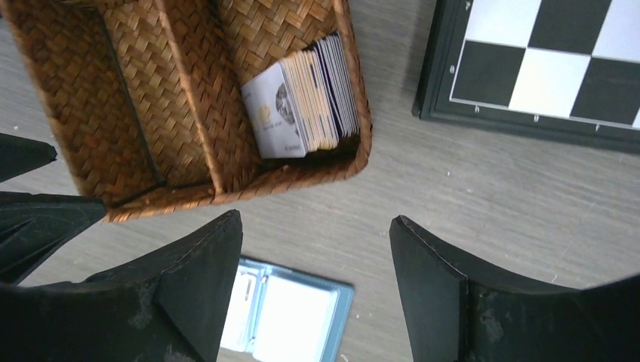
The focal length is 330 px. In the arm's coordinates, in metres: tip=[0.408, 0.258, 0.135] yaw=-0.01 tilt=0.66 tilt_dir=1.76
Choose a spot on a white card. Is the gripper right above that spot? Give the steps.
White card: at (265, 92)
Where the gripper would land: (340, 169)
Gap right in the image ≈ -0.045 m
Gap up in the image ≈ 0.059 m
Image right, in the arm's axes = (cos(yaw), sin(yaw)) = (cos(-0.01), sin(-0.01)) = (1.000, -0.010)
Image up, in the arm's axes = (-sin(yaw), cos(yaw)) = (0.010, 1.000)
Move = gap right × image right + gap up × image up = -0.045 × (1.000, -0.010) + 0.059 × (0.010, 1.000) = (-0.044, 0.059) m
Goal = tip + move = (0.408, 0.258) + (-0.044, 0.059) = (0.364, 0.317) m
Length of the move = √((-0.044)² + 0.059²) = 0.074 m
Lined up (within 0.02 m)? 0.074 ≥ 0.02, so no
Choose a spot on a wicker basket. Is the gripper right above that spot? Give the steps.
Wicker basket: at (140, 64)
Where the gripper would land: (340, 169)
Gap right in the image ≈ -0.163 m
Gap up in the image ≈ 0.081 m
Image right, in the arm's axes = (cos(yaw), sin(yaw)) = (cos(-0.01), sin(-0.01)) = (1.000, -0.010)
Image up, in the arm's axes = (-sin(yaw), cos(yaw)) = (0.010, 1.000)
Move = gap right × image right + gap up × image up = -0.163 × (1.000, -0.010) + 0.081 × (0.010, 1.000) = (-0.162, 0.083) m
Goal = tip + move = (0.408, 0.258) + (-0.162, 0.083) = (0.246, 0.341) m
Length of the move = √((-0.162)² + 0.083²) = 0.182 m
Lined up (within 0.02 m)? 0.182 ≥ 0.02, so no
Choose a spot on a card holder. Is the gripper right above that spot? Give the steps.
Card holder: at (290, 305)
Where the gripper would land: (340, 169)
Gap right in the image ≈ -0.043 m
Gap up in the image ≈ -0.128 m
Image right, in the arm's axes = (cos(yaw), sin(yaw)) = (cos(-0.01), sin(-0.01)) = (1.000, -0.010)
Image up, in the arm's axes = (-sin(yaw), cos(yaw)) = (0.010, 1.000)
Move = gap right × image right + gap up × image up = -0.043 × (1.000, -0.010) + (-0.128) × (0.010, 1.000) = (-0.044, -0.128) m
Goal = tip + move = (0.408, 0.258) + (-0.044, -0.128) = (0.364, 0.130) m
Length of the move = √((-0.044)² + (-0.128)²) = 0.135 m
Lined up (within 0.02 m)? 0.135 ≥ 0.02, so no
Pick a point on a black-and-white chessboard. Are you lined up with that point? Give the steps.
Black-and-white chessboard: at (532, 68)
Where the gripper would land: (340, 169)
Gap right in the image ≈ 0.117 m
Gap up in the image ≈ 0.074 m
Image right, in the arm's axes = (cos(yaw), sin(yaw)) = (cos(-0.01), sin(-0.01)) = (1.000, -0.010)
Image up, in the arm's axes = (-sin(yaw), cos(yaw)) = (0.010, 1.000)
Move = gap right × image right + gap up × image up = 0.117 × (1.000, -0.010) + 0.074 × (0.010, 1.000) = (0.118, 0.073) m
Goal = tip + move = (0.408, 0.258) + (0.118, 0.073) = (0.526, 0.331) m
Length of the move = √(0.118² + 0.073²) = 0.139 m
Lined up (within 0.02 m)? 0.139 ≥ 0.02, so no
